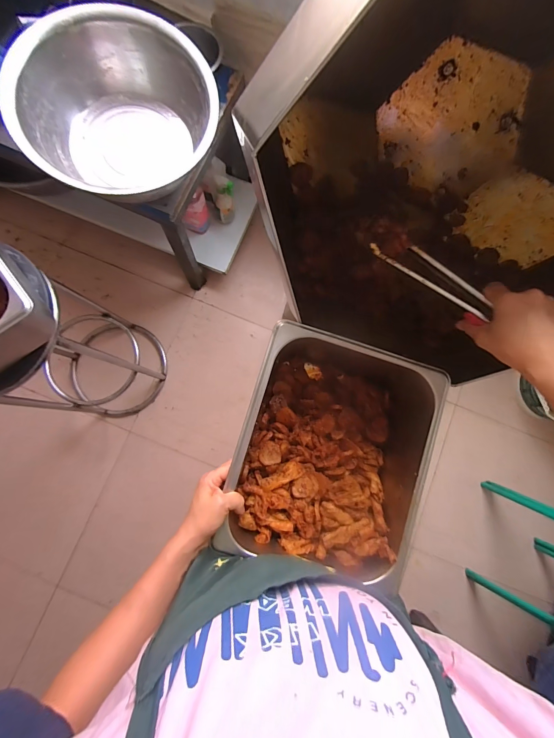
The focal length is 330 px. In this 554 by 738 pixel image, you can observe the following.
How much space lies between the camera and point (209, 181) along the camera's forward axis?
1120 millimetres

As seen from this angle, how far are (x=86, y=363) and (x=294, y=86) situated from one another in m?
1.265

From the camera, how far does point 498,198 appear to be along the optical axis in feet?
1.906

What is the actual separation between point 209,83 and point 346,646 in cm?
104.6

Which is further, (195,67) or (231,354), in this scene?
(231,354)

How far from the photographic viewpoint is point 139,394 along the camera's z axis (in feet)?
4.129

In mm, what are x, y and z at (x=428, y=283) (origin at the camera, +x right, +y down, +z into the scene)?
(197, -111, 425)

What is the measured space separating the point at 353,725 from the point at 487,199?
732 mm

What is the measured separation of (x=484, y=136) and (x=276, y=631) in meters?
0.737

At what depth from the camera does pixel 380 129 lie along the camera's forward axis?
0.570 metres

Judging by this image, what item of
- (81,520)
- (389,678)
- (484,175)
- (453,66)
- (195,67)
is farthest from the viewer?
(81,520)

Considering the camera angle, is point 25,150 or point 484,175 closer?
point 484,175

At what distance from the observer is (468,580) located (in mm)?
1213

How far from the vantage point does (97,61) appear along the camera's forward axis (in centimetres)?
79.6

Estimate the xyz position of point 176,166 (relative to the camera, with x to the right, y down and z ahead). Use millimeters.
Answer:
(-285, -573, 922)

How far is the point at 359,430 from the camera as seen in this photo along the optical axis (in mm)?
554

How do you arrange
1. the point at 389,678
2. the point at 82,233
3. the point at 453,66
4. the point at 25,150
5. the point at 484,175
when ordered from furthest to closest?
the point at 82,233 → the point at 25,150 → the point at 484,175 → the point at 453,66 → the point at 389,678

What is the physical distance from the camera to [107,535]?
1173mm

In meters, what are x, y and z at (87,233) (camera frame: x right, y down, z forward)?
(-0.810, -0.580, 1.396)

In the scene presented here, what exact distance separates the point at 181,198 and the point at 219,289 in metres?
0.497

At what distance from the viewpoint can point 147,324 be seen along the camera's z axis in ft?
4.300

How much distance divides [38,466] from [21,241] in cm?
90.5
